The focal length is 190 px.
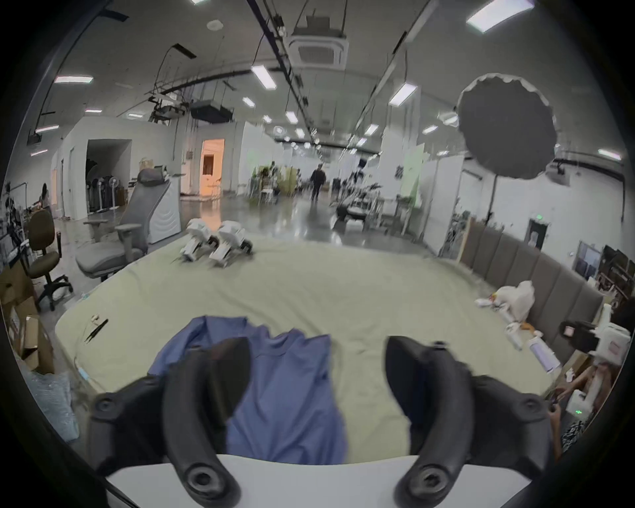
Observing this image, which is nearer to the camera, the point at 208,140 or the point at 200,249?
the point at 200,249

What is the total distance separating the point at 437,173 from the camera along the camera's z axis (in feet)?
9.687

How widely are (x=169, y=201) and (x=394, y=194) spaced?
19.307 feet

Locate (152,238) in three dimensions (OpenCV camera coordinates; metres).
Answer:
(-2.111, -0.201, 1.776)

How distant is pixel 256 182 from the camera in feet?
20.014

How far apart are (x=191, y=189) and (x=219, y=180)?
4.180 ft

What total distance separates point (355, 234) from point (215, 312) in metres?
3.140

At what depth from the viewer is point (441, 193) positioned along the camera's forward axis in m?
2.786

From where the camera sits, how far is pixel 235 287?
618 mm

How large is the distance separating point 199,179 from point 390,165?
6.986 m

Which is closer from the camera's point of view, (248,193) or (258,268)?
(258,268)

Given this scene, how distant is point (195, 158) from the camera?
5686mm

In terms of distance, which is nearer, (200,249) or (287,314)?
(287,314)

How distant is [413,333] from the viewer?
1.642 ft

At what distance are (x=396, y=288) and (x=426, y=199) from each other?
352.0 centimetres

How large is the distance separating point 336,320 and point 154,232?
2542 mm

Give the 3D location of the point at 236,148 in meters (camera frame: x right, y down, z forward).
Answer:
(-3.038, -3.973, 5.852)

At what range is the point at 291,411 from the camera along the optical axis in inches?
10.40

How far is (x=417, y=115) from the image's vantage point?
4.653 metres

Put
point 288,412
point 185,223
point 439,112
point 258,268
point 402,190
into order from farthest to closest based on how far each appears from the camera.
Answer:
1. point 439,112
2. point 402,190
3. point 185,223
4. point 258,268
5. point 288,412

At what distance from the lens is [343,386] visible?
1.090 ft

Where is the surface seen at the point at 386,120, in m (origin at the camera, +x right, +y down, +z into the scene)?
(2.429, -4.747, 5.237)

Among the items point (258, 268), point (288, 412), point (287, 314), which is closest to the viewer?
point (288, 412)
